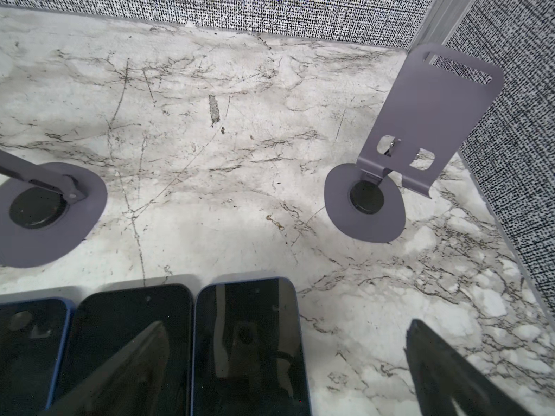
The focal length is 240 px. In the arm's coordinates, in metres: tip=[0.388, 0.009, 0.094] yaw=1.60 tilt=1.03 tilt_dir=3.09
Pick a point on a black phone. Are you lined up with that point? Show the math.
Black phone: pixel (249, 378)
Going straight down, the gripper lands at: (265, 345)
Offset right in the image ~ -0.008 m
Offset up in the image ~ -0.017 m
Image right, in the arm's axes = (cos(yaw), sin(yaw)) = (cos(1.60), sin(1.60)) = (-0.029, 1.000)
Image up, in the arm's axes = (-sin(yaw), cos(yaw)) = (-1.000, -0.029)
Move = offset right * image right + offset up * image up = -0.008 * (-0.029, 1.000) + (-0.017) * (-1.000, -0.029) = (0.017, -0.008) m
New position = tip + move = (0.388, 0.009) + (0.017, -0.008) = (0.405, 0.001) m
Distance to move = sqrt(0.017**2 + (-0.008)**2) = 0.019 m
Lined up (within 0.02 m)? 0.019 < 0.02, so yes
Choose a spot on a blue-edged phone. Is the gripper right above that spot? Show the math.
Blue-edged phone: pixel (10, 337)
Going straight down, the gripper lands at: (265, 345)
Offset right in the image ~ -0.149 m
Offset up in the image ~ 0.003 m
Image right, in the arm's axes = (cos(yaw), sin(yaw)) = (cos(1.60), sin(1.60)) = (-0.029, 1.000)
Image up, in the arm's axes = (-sin(yaw), cos(yaw)) = (-1.000, -0.029)
Move = offset right * image right + offset up * image up = -0.149 * (-0.029, 1.000) + 0.003 * (-1.000, -0.029) = (0.001, -0.149) m
New position = tip + move = (0.388, 0.009) + (0.001, -0.149) = (0.389, -0.140) m
Distance to move = sqrt(0.001**2 + (-0.149)**2) = 0.149 m
Lined up (within 0.02 m)? 0.149 >= 0.02, so no
